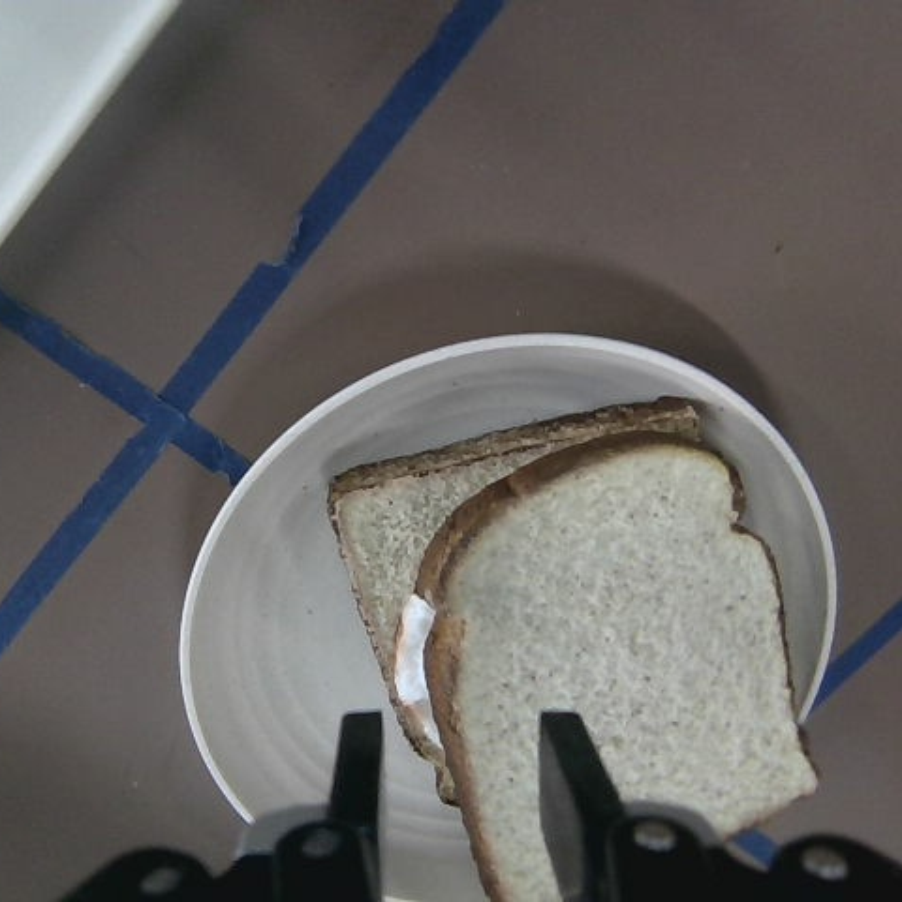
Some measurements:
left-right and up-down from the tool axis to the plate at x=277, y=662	left 50 mm; down 22 mm
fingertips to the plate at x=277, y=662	127 mm
